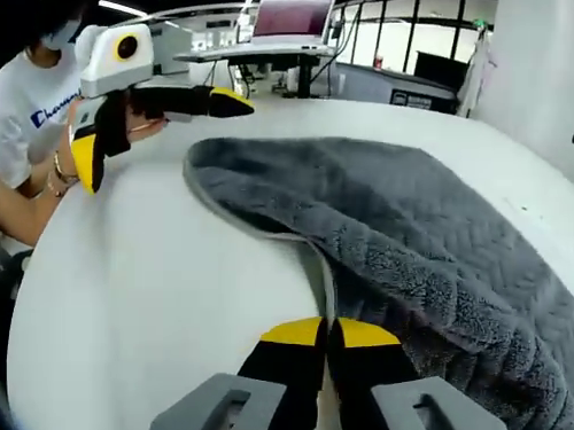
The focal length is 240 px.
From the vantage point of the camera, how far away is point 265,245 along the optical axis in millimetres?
168

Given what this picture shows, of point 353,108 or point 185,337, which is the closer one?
point 185,337

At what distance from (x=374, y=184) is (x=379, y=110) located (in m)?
0.398

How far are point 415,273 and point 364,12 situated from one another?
610.8 cm

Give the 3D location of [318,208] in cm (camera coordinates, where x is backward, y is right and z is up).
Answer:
(-16.5, 2.1, 0.5)

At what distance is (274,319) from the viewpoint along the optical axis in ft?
0.410

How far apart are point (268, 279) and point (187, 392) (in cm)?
8.4

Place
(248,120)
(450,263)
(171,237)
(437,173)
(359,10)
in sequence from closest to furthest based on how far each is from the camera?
(450,263)
(171,237)
(437,173)
(248,120)
(359,10)

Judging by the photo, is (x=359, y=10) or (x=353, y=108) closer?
(x=353, y=108)

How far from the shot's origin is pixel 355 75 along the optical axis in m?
2.112

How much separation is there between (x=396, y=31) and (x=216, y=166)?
493.6 centimetres

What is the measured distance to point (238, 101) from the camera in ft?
0.705

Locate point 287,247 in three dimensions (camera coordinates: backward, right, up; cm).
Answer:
(-16.8, 0.0, -2.2)

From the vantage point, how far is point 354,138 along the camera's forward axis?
1.130ft

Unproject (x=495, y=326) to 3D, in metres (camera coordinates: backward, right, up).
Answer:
(-0.072, 0.094, -0.054)

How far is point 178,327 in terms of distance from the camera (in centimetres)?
11.6

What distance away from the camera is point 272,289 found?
140 millimetres

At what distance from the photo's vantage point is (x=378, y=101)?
6.255 ft

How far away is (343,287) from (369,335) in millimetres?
45

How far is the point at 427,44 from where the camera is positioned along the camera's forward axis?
2675 mm

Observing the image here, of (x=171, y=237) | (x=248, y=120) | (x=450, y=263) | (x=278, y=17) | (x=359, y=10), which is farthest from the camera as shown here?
(x=359, y=10)

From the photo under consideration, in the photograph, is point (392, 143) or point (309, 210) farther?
point (392, 143)

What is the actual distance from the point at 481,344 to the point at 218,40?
22.887ft
